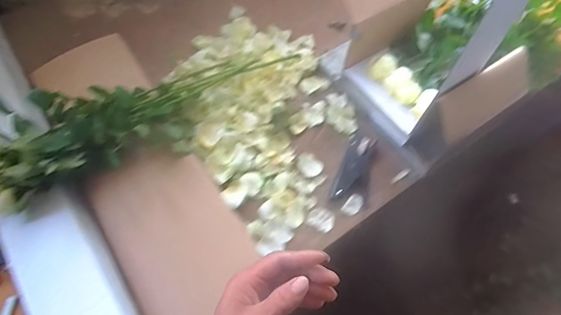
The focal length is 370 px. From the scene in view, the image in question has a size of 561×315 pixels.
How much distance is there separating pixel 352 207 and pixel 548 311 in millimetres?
1062

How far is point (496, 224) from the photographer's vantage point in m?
1.422

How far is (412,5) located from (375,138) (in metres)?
0.265

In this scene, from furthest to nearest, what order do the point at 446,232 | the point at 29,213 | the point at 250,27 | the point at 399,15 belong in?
the point at 446,232 > the point at 250,27 > the point at 399,15 > the point at 29,213

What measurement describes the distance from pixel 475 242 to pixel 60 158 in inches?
53.02

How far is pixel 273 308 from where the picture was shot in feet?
1.124

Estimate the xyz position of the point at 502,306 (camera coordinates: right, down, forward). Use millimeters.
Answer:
(750, 505, 1326)

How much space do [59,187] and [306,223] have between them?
0.440 metres

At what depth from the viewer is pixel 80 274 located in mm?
567

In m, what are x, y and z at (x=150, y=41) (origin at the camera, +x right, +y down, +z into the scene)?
(-0.318, -0.285, 0.889)

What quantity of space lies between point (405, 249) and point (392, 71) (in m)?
0.855

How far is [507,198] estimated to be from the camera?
57.23 inches

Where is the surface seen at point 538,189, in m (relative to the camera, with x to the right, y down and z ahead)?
(0.972, 0.119, 1.477)

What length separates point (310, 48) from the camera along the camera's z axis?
0.870m

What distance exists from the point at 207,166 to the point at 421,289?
996 mm

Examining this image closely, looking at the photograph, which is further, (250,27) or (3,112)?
(250,27)

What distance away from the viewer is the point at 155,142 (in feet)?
2.220

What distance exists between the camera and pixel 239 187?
0.713 metres

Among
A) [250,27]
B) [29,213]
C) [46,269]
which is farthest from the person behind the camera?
[250,27]

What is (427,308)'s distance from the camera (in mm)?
1328

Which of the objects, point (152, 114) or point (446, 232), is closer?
point (152, 114)

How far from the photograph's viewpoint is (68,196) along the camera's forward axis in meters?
0.643

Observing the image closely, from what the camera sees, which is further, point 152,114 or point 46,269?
point 152,114
